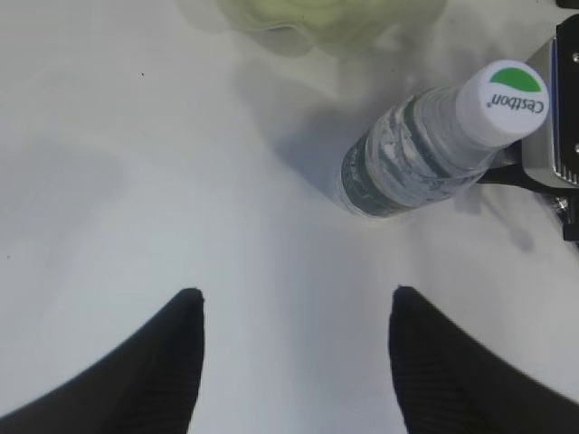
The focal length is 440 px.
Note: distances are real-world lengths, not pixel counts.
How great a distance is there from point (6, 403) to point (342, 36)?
1.158ft

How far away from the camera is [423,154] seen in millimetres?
216

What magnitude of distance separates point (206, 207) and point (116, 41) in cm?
14.2

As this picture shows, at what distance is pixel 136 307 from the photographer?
12.16 inches

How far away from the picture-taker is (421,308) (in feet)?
0.34

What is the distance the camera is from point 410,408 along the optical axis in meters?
0.10

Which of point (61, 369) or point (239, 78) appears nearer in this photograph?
point (61, 369)

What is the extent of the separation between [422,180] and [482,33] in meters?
0.23

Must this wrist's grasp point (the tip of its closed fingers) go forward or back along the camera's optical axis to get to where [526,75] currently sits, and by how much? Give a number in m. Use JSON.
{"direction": "forward", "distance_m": 0.057}

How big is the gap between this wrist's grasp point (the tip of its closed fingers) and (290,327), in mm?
210

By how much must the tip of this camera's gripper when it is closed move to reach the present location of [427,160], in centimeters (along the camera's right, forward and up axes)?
(6.4, 9.6, 5.2)

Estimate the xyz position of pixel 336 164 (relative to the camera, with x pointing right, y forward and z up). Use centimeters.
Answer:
(3.6, 34.6, 3.0)

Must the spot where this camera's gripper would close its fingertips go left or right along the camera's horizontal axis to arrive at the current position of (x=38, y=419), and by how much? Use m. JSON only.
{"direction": "left", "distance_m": 0.038}

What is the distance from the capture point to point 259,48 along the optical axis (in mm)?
352

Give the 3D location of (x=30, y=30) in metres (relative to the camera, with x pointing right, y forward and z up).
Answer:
(-0.189, 0.327, 0.125)

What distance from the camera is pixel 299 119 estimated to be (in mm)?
348

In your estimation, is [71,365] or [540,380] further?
[540,380]

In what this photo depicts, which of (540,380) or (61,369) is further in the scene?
(540,380)

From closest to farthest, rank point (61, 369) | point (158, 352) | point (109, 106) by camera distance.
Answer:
1. point (158, 352)
2. point (61, 369)
3. point (109, 106)

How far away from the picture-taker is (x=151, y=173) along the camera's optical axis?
0.32 meters

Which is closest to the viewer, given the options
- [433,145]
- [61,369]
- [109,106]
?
[433,145]

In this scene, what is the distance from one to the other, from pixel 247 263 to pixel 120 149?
0.12m

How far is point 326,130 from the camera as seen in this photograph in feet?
1.15

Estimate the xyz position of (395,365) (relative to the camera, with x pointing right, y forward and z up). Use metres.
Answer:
(0.027, 0.114, -0.041)

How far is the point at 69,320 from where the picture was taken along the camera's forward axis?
30.2 centimetres

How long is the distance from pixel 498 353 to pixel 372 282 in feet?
0.37

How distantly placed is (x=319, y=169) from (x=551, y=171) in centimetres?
15.7
